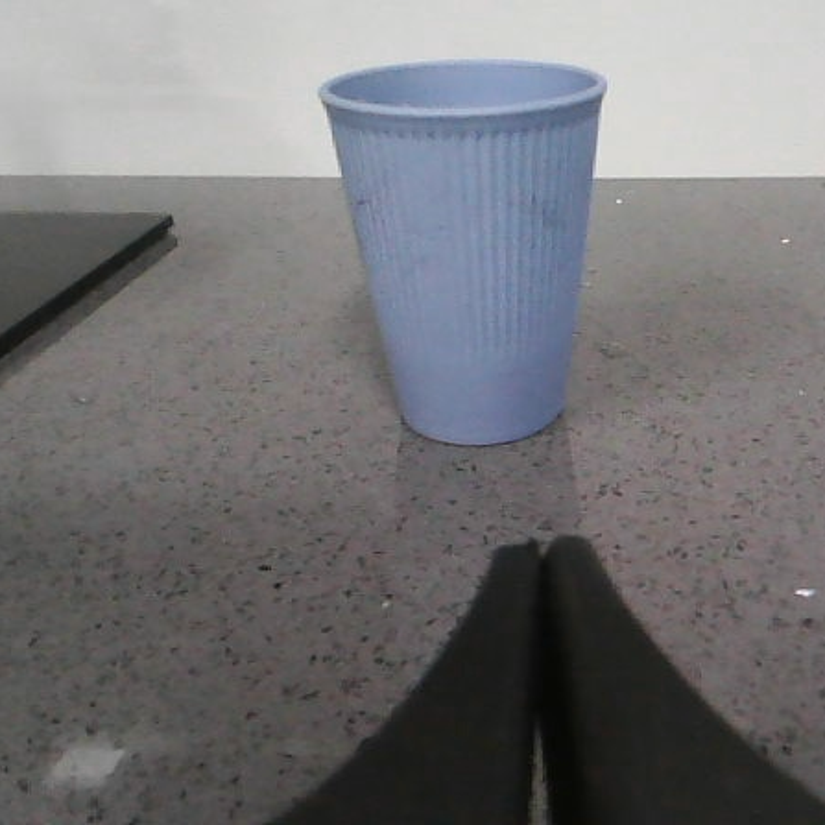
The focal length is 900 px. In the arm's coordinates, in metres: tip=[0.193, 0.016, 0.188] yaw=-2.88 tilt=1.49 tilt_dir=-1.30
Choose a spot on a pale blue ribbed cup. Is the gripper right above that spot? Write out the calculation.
Pale blue ribbed cup: pixel (466, 155)
Spot straight below the gripper: below the image
Gap right in the image ≈ -0.019 m
Gap up in the image ≈ 0.140 m
Image right, in the arm's axes = (cos(yaw), sin(yaw)) = (cos(-2.88), sin(-2.88)) = (-0.966, -0.259)
Image up, in the arm's axes = (-sin(yaw), cos(yaw)) = (0.259, -0.966)
Move = gap right × image right + gap up × image up = -0.019 × (-0.966, -0.259) + 0.140 × (0.259, -0.966) = (0.055, -0.130) m
New position = tip + move = (0.193, 0.016) + (0.055, -0.130) = (0.248, -0.114) m
Length of the move = √(0.055² + (-0.130)²) = 0.141 m
Lined up (within 0.02 m)? 0.141 ≥ 0.02, so no
